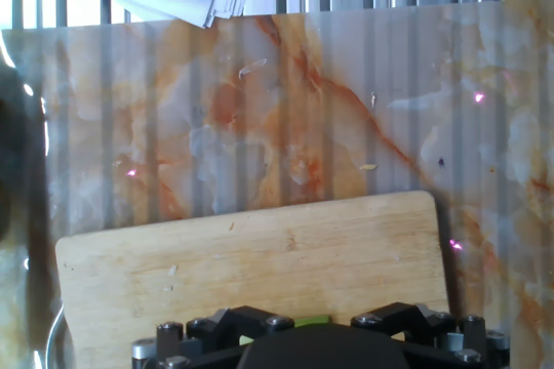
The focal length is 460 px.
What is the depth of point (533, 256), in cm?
42.3
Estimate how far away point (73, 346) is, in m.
0.414
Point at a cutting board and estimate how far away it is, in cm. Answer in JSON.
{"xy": [331, 257], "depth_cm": 40.1}
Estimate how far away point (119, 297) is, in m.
0.398
